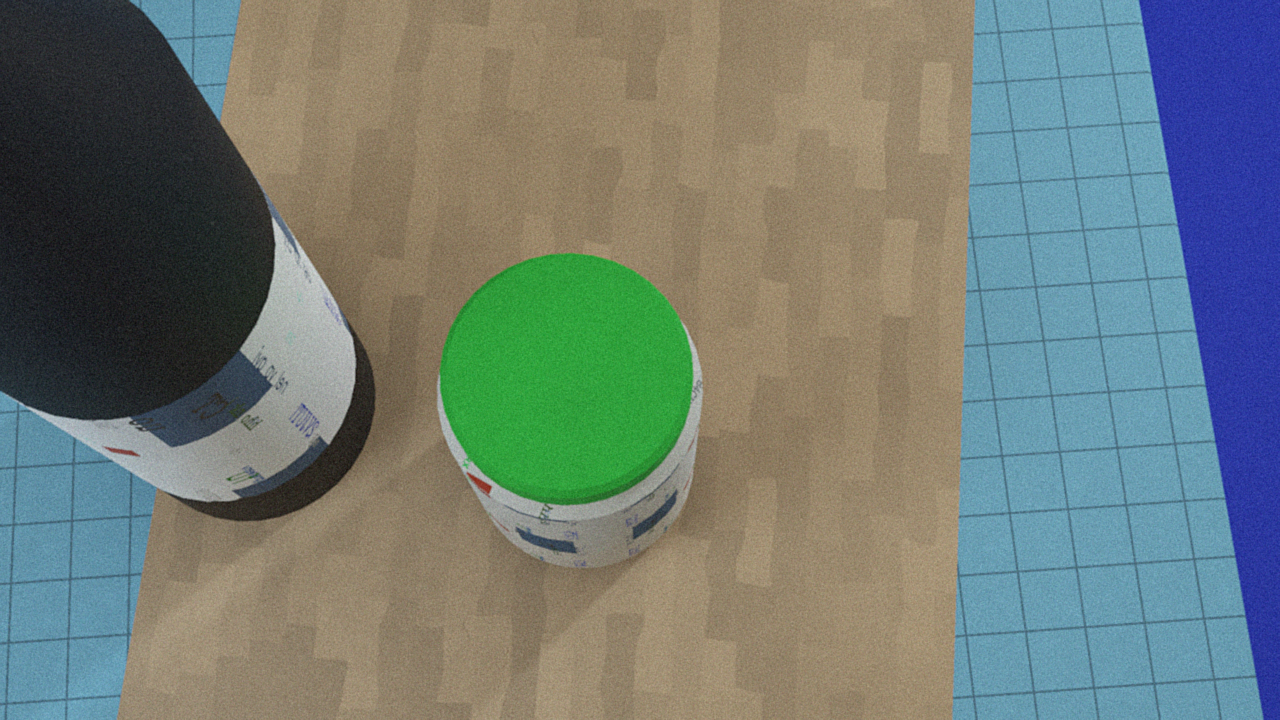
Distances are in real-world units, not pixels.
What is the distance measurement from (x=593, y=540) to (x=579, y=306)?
83 mm

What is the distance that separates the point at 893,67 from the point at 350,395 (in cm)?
24.3

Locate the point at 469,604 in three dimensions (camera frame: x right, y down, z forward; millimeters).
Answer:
(-60, 86, 541)

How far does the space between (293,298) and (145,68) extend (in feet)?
0.369

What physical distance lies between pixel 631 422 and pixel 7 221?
0.591 feet

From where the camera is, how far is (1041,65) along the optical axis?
1.954 ft

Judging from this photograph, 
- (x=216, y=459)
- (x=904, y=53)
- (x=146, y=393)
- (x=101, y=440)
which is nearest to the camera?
(x=146, y=393)

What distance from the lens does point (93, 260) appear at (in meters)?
0.323

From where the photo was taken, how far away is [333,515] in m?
0.550

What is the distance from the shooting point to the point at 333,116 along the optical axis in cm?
59.2

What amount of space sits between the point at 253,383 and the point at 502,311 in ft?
0.236

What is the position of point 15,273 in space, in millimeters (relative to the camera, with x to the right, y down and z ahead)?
(-128, -18, 316)

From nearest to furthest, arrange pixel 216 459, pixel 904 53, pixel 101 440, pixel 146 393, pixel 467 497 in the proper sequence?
pixel 146 393 < pixel 101 440 < pixel 216 459 < pixel 467 497 < pixel 904 53

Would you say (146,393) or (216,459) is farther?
(216,459)

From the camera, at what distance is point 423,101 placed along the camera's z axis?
1.945ft

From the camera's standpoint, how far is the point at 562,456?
42.9 cm

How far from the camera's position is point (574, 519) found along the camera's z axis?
0.444 m

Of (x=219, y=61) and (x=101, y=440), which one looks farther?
(x=219, y=61)

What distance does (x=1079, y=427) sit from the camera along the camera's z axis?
21.93 inches

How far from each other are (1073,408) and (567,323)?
0.216 meters

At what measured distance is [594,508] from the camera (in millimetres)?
443

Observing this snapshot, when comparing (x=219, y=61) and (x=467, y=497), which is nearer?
(x=467, y=497)

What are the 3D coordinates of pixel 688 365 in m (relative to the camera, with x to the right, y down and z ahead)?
(0.014, 0.002, 0.436)
